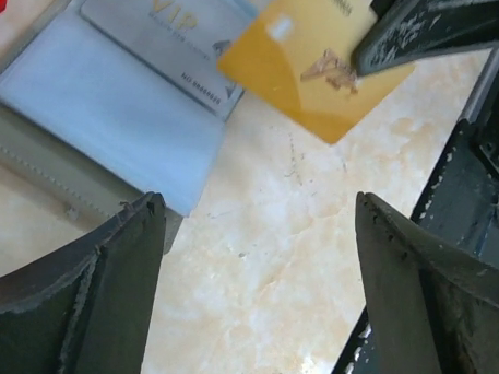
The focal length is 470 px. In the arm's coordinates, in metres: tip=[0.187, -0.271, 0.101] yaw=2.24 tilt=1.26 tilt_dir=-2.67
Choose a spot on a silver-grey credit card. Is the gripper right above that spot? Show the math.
Silver-grey credit card: pixel (159, 6)
Where the gripper would land: (157, 239)
Error right in the image ~ -0.014 m
Error up in the image ~ 0.114 m
Image right, in the arm's axes = (cos(yaw), sin(yaw)) = (cos(2.24), sin(2.24)) = (-0.620, 0.784)
Image up, in the arm's axes = (-sin(yaw), cos(yaw)) = (-0.784, -0.620)
Move = error right * image right + error up * image up = -0.014 * (-0.620, 0.784) + 0.114 * (-0.784, -0.620) = (-0.081, -0.082) m
Goal = tip + move = (0.187, -0.271) + (-0.081, -0.082) = (0.106, -0.353) m
Distance to move = sqrt((-0.081)**2 + (-0.082)**2) = 0.115 m
Lined up (within 0.02 m)? 0.115 >= 0.02, so no
